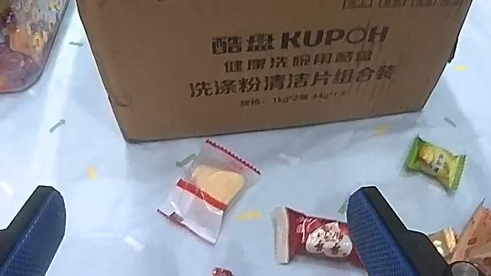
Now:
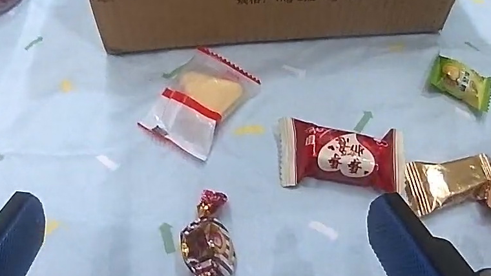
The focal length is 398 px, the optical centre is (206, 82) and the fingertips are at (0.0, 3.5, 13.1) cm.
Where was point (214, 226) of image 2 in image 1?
out of view
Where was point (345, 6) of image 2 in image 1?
[334, 101]
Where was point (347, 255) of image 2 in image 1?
out of view
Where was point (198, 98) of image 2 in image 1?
[208, 190]
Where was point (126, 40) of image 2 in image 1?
[143, 133]
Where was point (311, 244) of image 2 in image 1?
out of view
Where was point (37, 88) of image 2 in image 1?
[65, 173]
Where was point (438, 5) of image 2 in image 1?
[420, 91]
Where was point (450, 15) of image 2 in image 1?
[432, 94]
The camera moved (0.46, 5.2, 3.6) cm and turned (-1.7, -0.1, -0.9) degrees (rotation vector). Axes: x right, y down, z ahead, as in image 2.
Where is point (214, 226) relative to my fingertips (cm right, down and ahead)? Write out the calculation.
In image 1: out of view, so can't triangulate
Depth: about 15.8 cm
Right of the camera: about 0.4 cm
Down from the camera: about 6.0 cm
Offset = (right, down, depth) - fingertips = (0.4, 6.0, 15.8) - (0.0, 3.5, 13.1) = (0.4, 2.5, 2.7) cm
Would the fingertips close on that exact spot? no
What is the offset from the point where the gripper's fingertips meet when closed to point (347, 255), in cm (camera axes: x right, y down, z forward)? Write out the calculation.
In image 1: out of view, so can't triangulate
Depth: about 15.9 cm
Right of the camera: about 6.4 cm
Down from the camera: about 7.8 cm
Offset = (right, down, depth) - fingertips = (6.4, 7.8, 15.9) - (0.0, 3.5, 13.1) = (6.4, 4.3, 2.8) cm
Would the fingertips close on that exact spot? no
